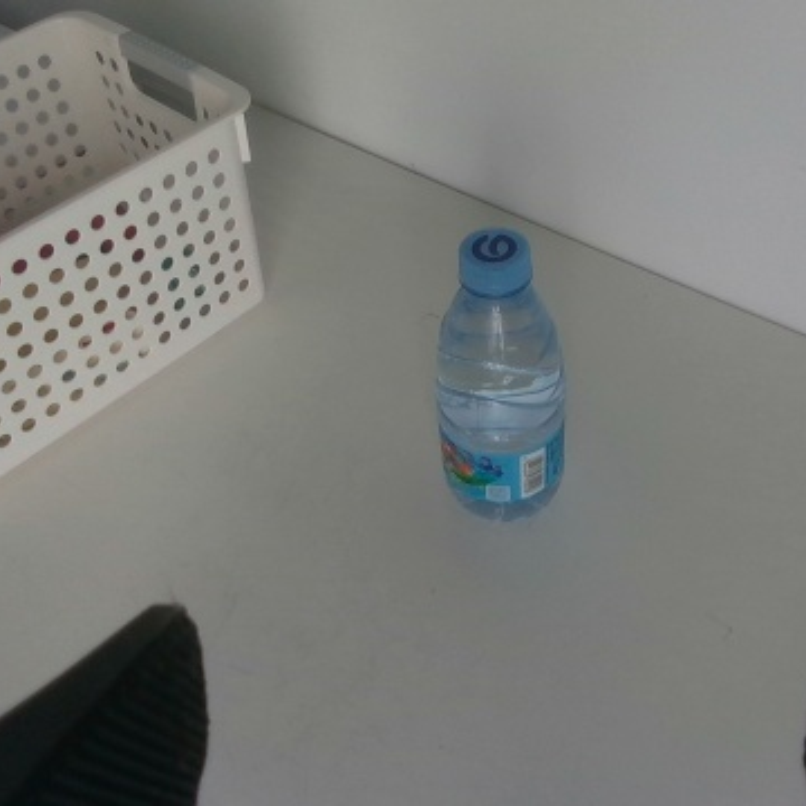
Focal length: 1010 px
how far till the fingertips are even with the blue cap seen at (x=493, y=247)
0.343 metres
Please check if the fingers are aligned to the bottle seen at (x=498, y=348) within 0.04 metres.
nope
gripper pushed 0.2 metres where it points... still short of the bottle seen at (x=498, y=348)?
yep
